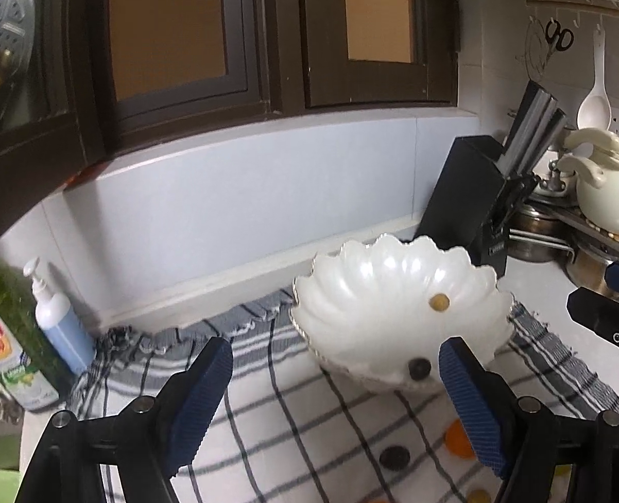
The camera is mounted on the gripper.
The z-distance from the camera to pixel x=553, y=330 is 35.8cm.
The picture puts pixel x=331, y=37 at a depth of 42.9cm.
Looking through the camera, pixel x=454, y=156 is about 41.8cm away.
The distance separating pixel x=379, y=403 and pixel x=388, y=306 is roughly 16.1cm.
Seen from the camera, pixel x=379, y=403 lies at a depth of 31.9cm.
